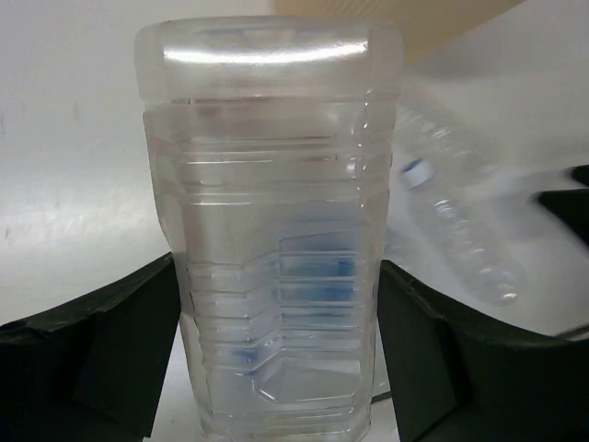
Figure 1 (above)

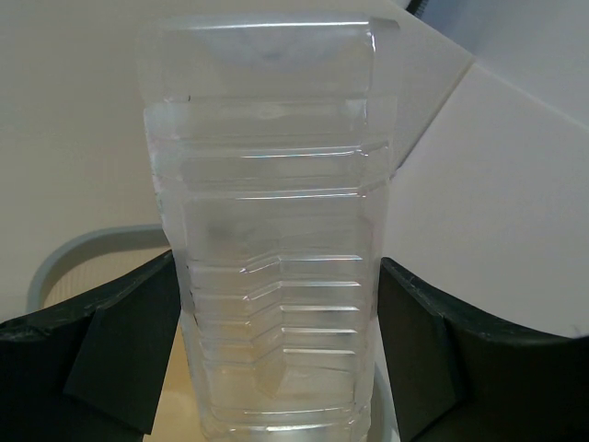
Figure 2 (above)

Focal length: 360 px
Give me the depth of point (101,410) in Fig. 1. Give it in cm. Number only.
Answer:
8.3
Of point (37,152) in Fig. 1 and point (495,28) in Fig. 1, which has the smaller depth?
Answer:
point (37,152) in Fig. 1
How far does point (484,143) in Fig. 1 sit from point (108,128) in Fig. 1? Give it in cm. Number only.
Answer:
46.6
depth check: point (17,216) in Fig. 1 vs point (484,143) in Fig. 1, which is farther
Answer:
point (484,143) in Fig. 1
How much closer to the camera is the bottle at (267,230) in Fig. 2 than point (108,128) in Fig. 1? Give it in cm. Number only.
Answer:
21.7
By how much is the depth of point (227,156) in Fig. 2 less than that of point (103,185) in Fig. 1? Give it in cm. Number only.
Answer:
22.5
